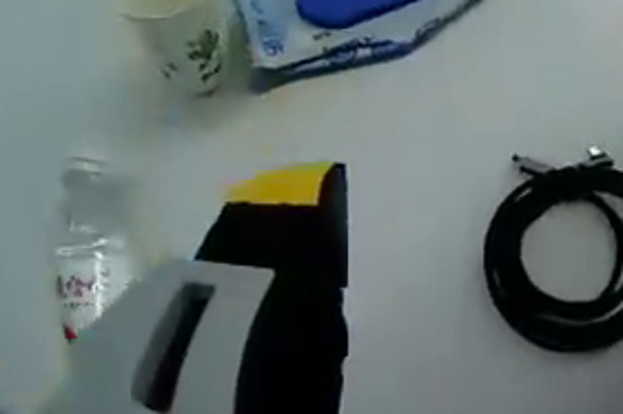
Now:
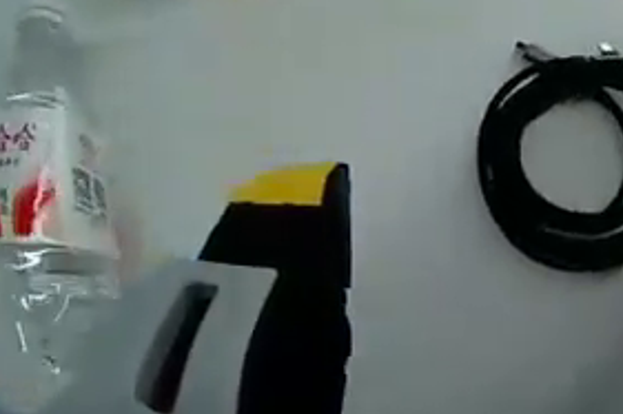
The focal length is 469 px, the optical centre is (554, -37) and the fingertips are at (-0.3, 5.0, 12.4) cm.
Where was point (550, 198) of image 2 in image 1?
[548, 290]
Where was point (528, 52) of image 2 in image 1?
[524, 164]
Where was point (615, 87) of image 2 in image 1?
[604, 190]
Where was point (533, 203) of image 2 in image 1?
[532, 295]
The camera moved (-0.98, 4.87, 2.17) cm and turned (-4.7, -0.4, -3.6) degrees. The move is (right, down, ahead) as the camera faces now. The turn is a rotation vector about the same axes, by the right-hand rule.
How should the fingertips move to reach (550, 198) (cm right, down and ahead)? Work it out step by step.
Same point in image 1: (548, 290)
Lens distortion: too large to triangulate
Depth by eye ≈ 19.8 cm
Right of the camera ≈ -0.2 cm
Down from the camera ≈ 10.9 cm
Offset = (right, down, depth) - fingertips = (-0.2, 10.9, 19.8) - (-0.3, 5.0, 12.4) = (0.1, 5.9, 7.4) cm
Between the fingers? no
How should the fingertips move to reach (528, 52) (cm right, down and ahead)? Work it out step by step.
Same point in image 1: (524, 164)
Lens distortion: too large to triangulate
Depth by eye ≈ 24.7 cm
Right of the camera = (x - centre x) × depth / focal length = (528 - 554) × 24.7 / 469 = -1.4 cm
Down from the camera = (y - centre y) × depth / focal length = (52 - (-37)) × 24.7 / 469 = 4.7 cm
Offset = (right, down, depth) - fingertips = (-1.4, 4.7, 24.7) - (-0.3, 5.0, 12.4) = (-1.1, -0.3, 12.3) cm
Between the fingers? no
